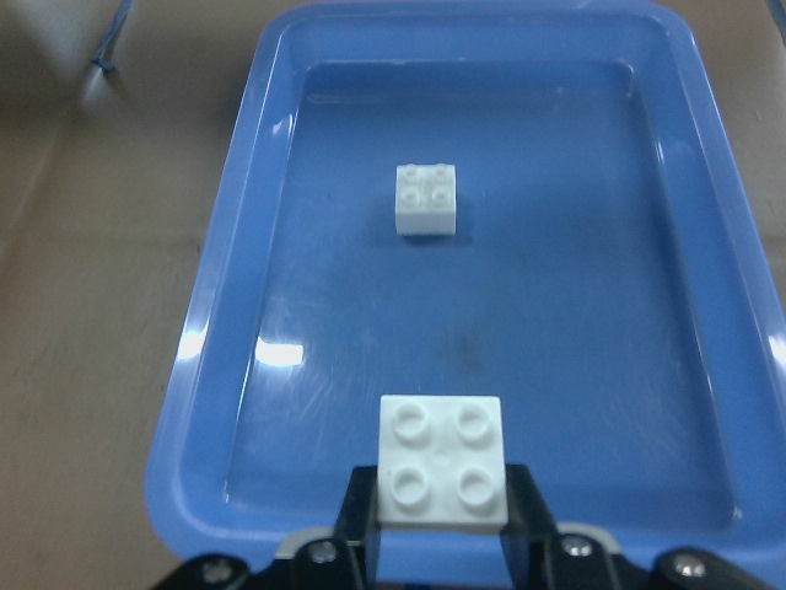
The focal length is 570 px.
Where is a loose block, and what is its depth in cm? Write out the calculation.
Position in the image: (426, 198)
Opposite edges: (426, 165), (426, 235)
Size in the image = 235 − 165 = 70 px
Actual size ≈ 3.9 cm
Distance = focal length × actual size ÷ size in the image = 570 × 3.9 ÷ 70 = 31.8 cm
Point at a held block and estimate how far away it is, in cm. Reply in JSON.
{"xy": [442, 459], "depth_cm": 14.5}
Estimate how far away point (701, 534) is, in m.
0.23
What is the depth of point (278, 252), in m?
0.31
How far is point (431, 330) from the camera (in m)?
0.28
